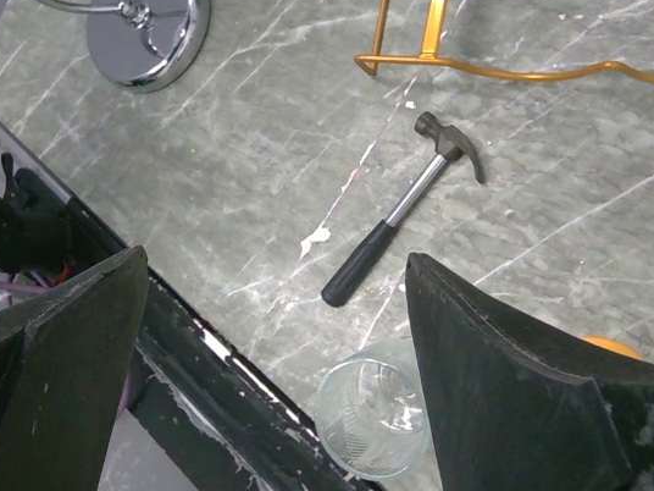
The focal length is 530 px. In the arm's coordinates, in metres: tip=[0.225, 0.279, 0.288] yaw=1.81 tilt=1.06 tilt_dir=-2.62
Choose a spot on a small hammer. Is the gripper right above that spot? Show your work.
Small hammer: pixel (454, 145)
Where the gripper would land: (458, 261)
Offset right in the picture: about 0.004 m
Offset up in the picture: about 0.083 m
Picture right, in the arm's axes = (cos(yaw), sin(yaw)) = (cos(1.81), sin(1.81)) = (-0.237, 0.972)
Picture up, in the arm's axes = (-sin(yaw), cos(yaw)) = (-0.972, -0.237)
Move = offset right * picture right + offset up * picture up = 0.004 * (-0.237, 0.972) + 0.083 * (-0.972, -0.237) = (-0.082, -0.016) m
New position = tip + move = (0.225, 0.279) + (-0.082, -0.016) = (0.143, 0.263) m
Distance to move = sqrt((-0.082)^2 + (-0.016)^2) = 0.084 m
Lined up (within 0.02 m)? 0.084 >= 0.02, so no
